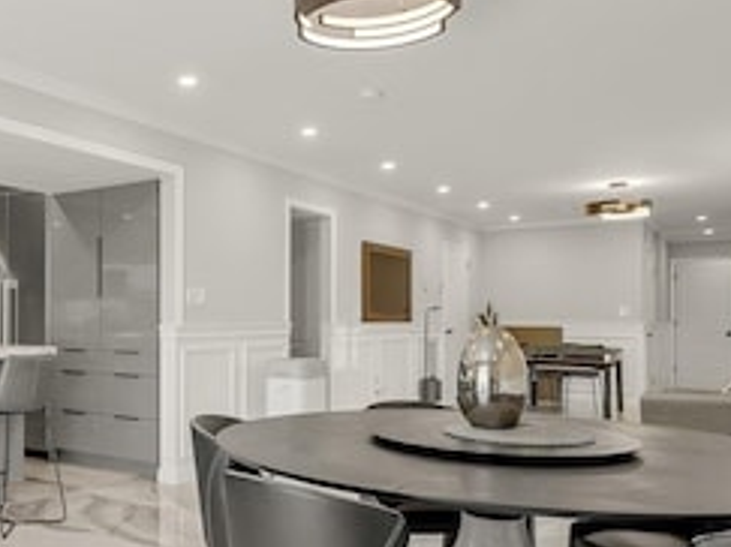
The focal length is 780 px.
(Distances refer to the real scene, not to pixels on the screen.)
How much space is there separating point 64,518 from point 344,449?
2.55 metres

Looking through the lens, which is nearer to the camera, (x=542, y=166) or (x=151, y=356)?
(x=151, y=356)

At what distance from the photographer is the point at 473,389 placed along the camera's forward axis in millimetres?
2570

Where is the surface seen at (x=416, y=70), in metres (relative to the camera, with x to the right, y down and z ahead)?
(0.21, -1.08, 4.43)

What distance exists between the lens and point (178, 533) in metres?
3.91

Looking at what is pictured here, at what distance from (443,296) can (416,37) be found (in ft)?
24.5

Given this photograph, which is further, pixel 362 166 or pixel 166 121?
pixel 362 166

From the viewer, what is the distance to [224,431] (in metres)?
2.50

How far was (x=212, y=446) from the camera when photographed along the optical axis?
7.67 feet

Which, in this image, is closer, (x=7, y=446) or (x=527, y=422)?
(x=527, y=422)

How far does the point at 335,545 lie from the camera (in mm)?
1578

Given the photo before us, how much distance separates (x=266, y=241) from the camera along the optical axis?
20.5ft

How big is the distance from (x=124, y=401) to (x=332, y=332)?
2.48 metres

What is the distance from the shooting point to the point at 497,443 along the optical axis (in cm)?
224

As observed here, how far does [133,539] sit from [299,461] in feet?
7.21

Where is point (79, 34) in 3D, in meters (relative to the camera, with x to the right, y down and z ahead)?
(-1.34, -1.12, 3.47)

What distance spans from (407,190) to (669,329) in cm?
702

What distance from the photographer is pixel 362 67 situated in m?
4.30

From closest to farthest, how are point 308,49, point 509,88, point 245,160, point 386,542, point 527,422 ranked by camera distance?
point 386,542, point 527,422, point 308,49, point 509,88, point 245,160

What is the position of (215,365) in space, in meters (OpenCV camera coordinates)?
(-1.12, 0.67, 5.56)

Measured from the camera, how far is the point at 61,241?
5.66 m

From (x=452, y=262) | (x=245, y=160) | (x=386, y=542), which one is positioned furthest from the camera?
(x=452, y=262)

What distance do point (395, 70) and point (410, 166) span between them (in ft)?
8.59
